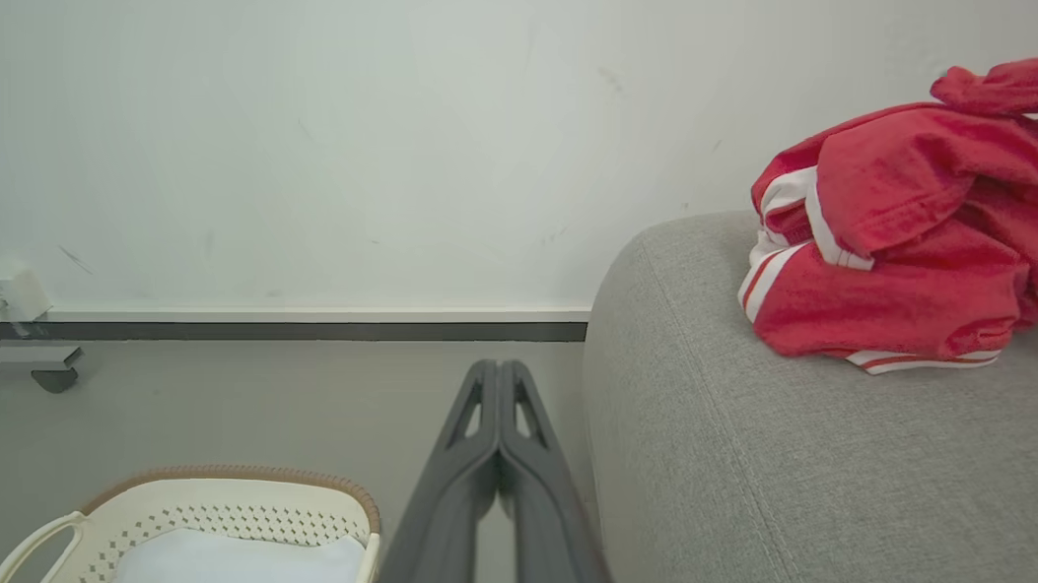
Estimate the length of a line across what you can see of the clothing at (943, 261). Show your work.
Physical span ≈ 13.9 cm
Edge pixels: (931, 102), (952, 365)
Span in pixels = √((952 − 931)² + (365 − 102)²) = 264 px
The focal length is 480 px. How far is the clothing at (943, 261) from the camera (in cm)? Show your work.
Depth = focal length × physical span ÷ span in pixels = 480 × 13.9 ÷ 264 = 25.3 cm
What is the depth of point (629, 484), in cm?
34.6
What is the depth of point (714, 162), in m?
0.681
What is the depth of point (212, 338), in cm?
90.5
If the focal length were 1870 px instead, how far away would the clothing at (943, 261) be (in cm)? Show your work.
Depth = focal length × physical span ÷ span in pixels = 1870 × 13.9 ÷ 264 = 98.5 cm
